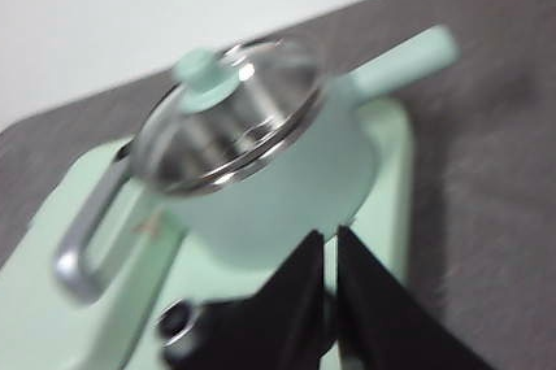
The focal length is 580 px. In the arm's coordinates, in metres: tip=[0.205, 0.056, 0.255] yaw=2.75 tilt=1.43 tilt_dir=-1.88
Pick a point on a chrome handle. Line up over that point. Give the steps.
Chrome handle: pixel (75, 262)
Where the gripper would land: below the picture
Gap right in the picture ≈ -0.246 m
Gap up in the picture ≈ 0.198 m
Picture right, in the arm's axes = (cos(yaw), sin(yaw)) = (cos(2.75), sin(2.75)) = (-0.924, 0.382)
Picture up, in the arm's axes = (-sin(yaw), cos(yaw)) = (-0.382, -0.924)
Move = gap right × picture right + gap up × picture up = -0.246 × (-0.924, 0.382) + 0.198 × (-0.382, -0.924) = (0.152, -0.277) m
Goal = tip + move = (0.205, 0.056) + (0.152, -0.277) = (0.357, -0.221) m
Length of the move = √(0.152² + (-0.277)²) = 0.316 m
Lined up to begin with (within 0.02 m)? 0.316 ≥ 0.02, so no
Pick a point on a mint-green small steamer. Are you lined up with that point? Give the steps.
Mint-green small steamer: pixel (278, 183)
Where the gripper would land: below the picture
Gap right in the picture ≈ -0.092 m
Gap up in the picture ≈ 0.196 m
Picture right, in the arm's axes = (cos(yaw), sin(yaw)) = (cos(2.75), sin(2.75)) = (-0.924, 0.382)
Picture up, in the arm's axes = (-sin(yaw), cos(yaw)) = (-0.382, -0.924)
Move = gap right × picture right + gap up × picture up = -0.092 × (-0.924, 0.382) + 0.196 × (-0.382, -0.924) = (0.010, -0.216) m
Goal = tip + move = (0.205, 0.056) + (0.010, -0.216) = (0.215, -0.160) m
Length of the move = √(0.010² + (-0.216)²) = 0.216 m
Lined up (within 0.02 m)? 0.216 ≥ 0.02, so no
